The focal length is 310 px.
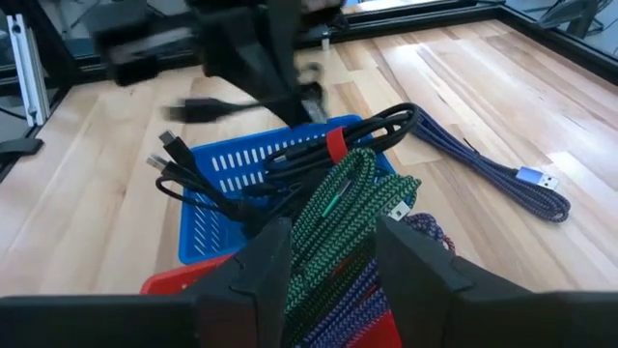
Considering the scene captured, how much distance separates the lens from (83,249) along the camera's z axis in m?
0.27

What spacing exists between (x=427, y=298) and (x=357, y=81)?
1.293 feet

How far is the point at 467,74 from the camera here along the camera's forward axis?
41.9 cm

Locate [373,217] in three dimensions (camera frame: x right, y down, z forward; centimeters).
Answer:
(3.2, 2.1, 15.3)

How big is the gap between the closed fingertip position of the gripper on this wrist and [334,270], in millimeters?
55

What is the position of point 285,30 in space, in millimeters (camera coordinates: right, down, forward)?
(-14, -92, 198)

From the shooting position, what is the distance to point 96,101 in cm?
45.1

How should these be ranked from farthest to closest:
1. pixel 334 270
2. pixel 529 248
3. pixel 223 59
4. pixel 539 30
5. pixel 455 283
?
pixel 539 30 → pixel 529 248 → pixel 223 59 → pixel 334 270 → pixel 455 283

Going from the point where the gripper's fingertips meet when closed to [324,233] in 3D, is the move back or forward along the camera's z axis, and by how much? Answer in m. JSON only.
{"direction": "forward", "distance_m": 0.065}

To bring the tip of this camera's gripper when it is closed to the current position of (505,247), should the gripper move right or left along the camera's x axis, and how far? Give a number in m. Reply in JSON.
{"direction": "right", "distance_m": 0.142}

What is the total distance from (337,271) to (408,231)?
0.07 metres

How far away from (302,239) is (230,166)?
124 mm

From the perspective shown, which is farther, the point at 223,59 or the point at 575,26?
the point at 575,26

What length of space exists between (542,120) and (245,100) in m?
0.35

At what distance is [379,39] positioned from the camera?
522 mm

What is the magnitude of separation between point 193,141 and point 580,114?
1.427 ft

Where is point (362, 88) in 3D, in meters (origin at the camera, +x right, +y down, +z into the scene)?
(0.074, -0.116, 0.416)

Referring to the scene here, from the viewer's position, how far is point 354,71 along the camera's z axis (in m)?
0.45

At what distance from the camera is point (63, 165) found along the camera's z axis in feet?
1.16

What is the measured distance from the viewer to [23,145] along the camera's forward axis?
37.4 centimetres

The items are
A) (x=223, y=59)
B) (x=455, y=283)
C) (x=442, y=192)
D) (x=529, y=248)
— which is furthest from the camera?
(x=442, y=192)

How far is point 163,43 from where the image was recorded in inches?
7.44

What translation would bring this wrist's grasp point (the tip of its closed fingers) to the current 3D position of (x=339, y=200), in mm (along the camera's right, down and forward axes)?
(8, -5, 67)

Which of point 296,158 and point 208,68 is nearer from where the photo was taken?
point 208,68

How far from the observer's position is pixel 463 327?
0.06 metres

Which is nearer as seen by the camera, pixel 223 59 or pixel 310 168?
pixel 223 59

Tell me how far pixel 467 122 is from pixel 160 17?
315mm
